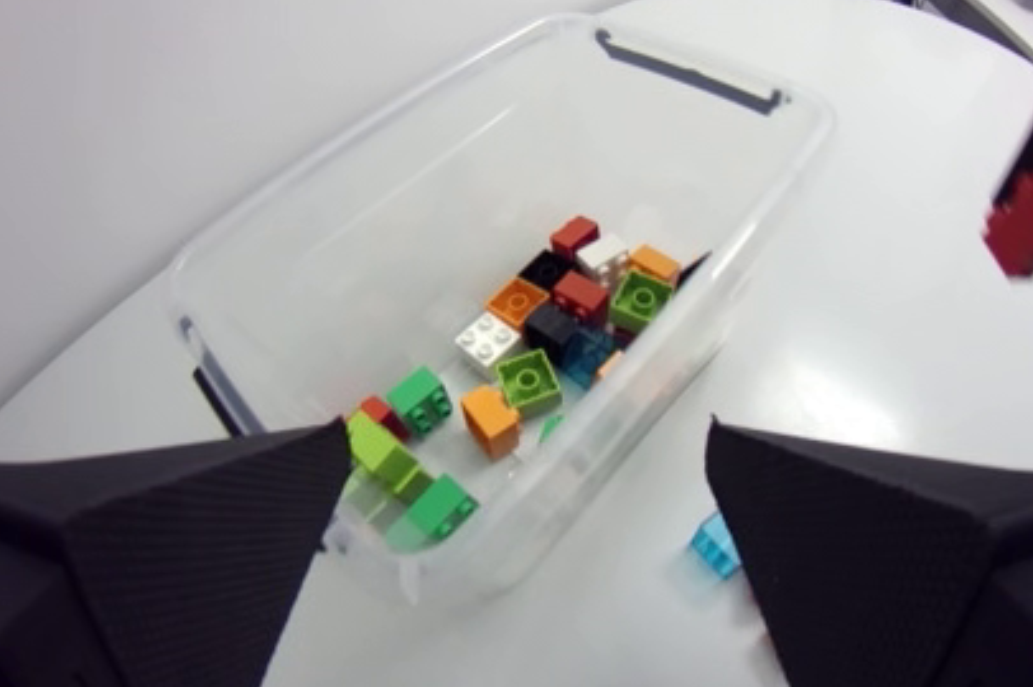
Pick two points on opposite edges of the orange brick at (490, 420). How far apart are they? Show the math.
Actual span ~ 3.9 cm
Endpoints: (466, 396), (514, 444)
Span in pixels = sqrt((514 - 466)**2 + (444 - 396)**2) = 68 px
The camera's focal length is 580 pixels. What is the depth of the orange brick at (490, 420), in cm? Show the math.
Distance = focal length * actual span / span in pixels = 580 * 3.9 / 68 = 33.3 cm
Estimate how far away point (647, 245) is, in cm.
39.6
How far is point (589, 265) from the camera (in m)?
0.38
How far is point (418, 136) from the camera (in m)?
0.29
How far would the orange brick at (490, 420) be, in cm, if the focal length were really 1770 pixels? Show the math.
Distance = focal length * actual span / span in pixels = 1770 * 3.9 / 68 = 101.5 cm
